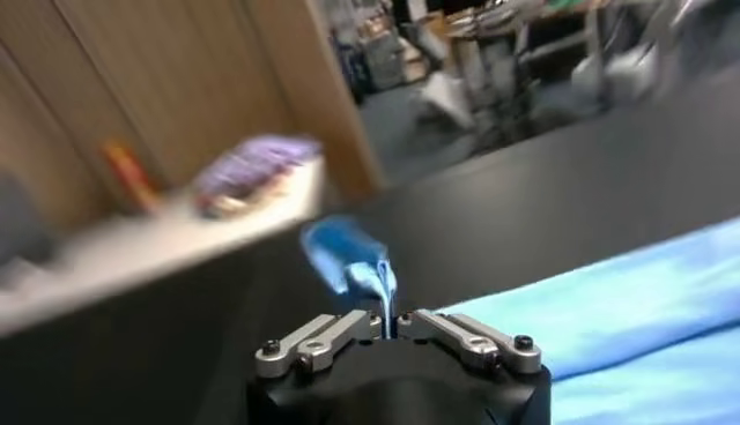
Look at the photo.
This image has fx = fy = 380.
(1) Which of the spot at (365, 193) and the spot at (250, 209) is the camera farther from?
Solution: The spot at (365, 193).
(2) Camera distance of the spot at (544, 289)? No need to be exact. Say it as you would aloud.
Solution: Thirty-two centimetres.
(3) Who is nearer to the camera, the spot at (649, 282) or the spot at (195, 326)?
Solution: The spot at (649, 282).
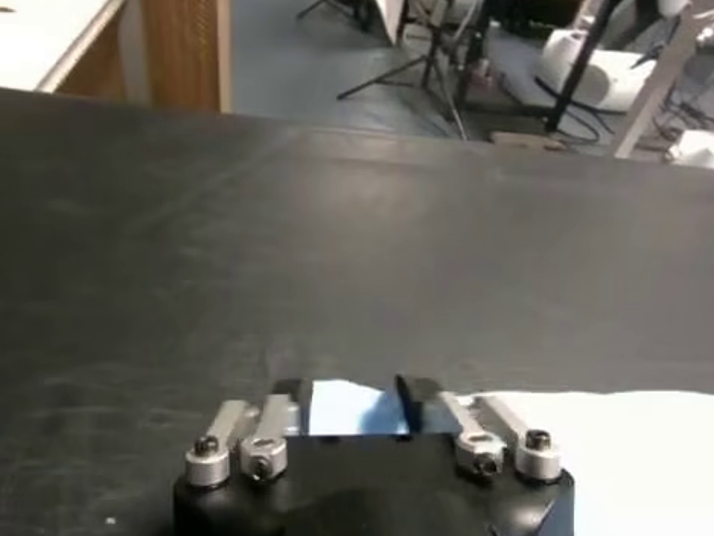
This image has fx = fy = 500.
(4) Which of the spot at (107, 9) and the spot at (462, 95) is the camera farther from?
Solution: The spot at (462, 95).
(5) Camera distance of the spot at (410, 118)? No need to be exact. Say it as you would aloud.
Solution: Two hundred twenty-two centimetres.
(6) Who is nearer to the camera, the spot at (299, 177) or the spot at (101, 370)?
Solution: The spot at (101, 370).
